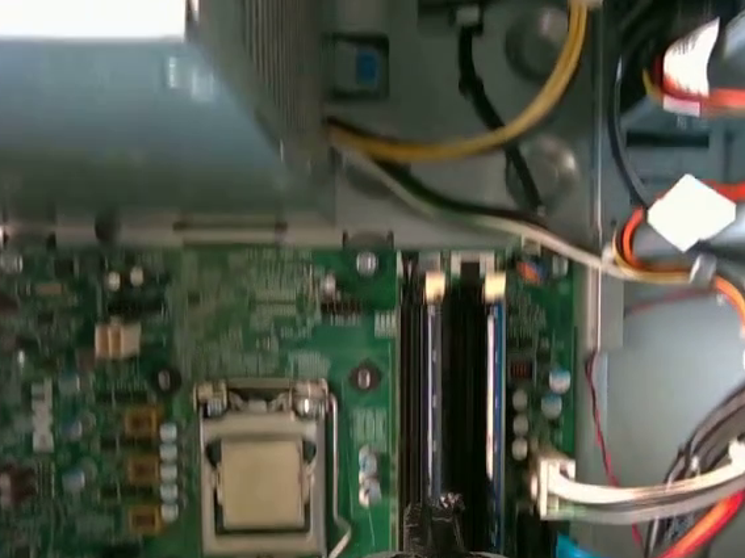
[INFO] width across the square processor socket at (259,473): 3.2 cm
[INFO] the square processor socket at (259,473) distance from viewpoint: 19.4 cm
